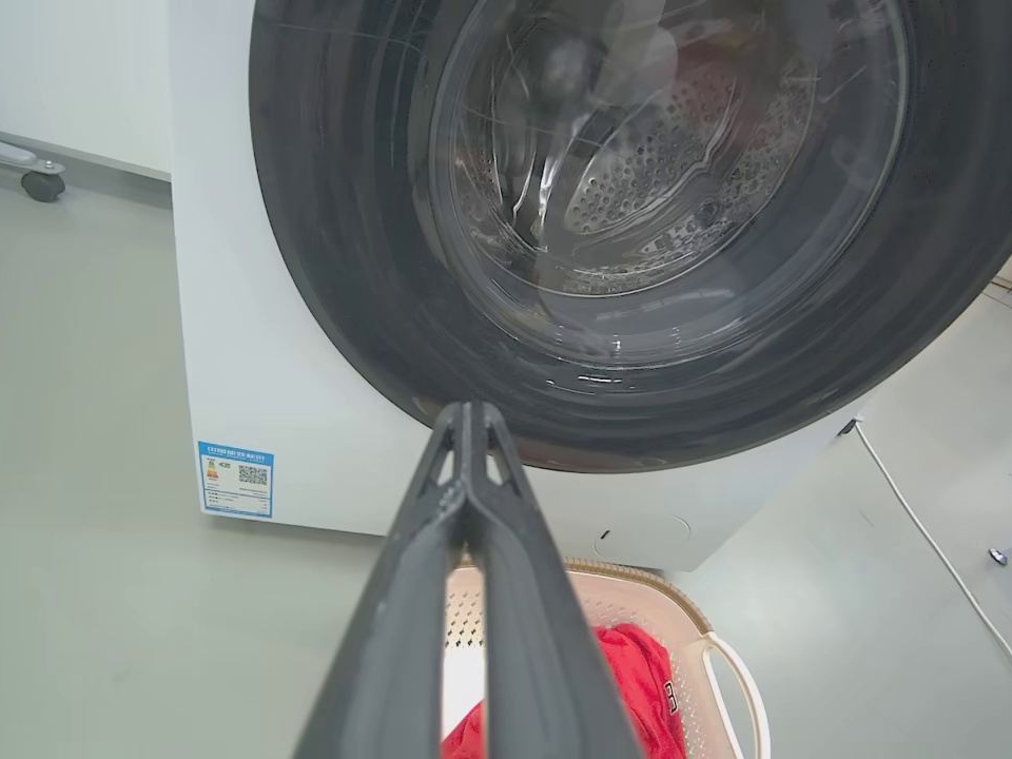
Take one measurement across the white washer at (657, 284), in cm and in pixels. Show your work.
Physical size: about 51.7 cm
Edge pixels: (180, 284), (984, 284)
Size in the image = 984 - 180 = 804 px
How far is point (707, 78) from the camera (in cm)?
31.1
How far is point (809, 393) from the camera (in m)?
0.375
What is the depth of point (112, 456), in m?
0.547
